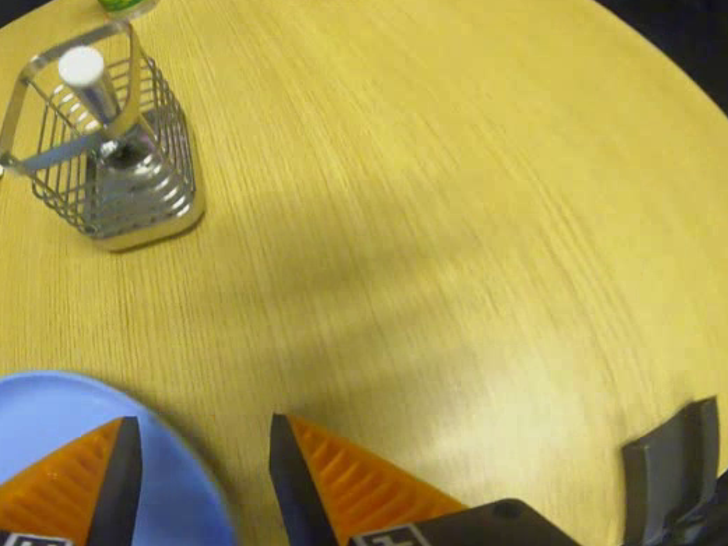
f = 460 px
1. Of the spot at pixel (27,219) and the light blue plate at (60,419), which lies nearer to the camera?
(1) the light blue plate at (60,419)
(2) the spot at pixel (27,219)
1
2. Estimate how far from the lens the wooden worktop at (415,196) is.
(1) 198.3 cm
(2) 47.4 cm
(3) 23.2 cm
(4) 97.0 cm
3
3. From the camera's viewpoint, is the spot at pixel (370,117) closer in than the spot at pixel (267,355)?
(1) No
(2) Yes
1
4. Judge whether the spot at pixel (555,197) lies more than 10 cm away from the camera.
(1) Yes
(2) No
1
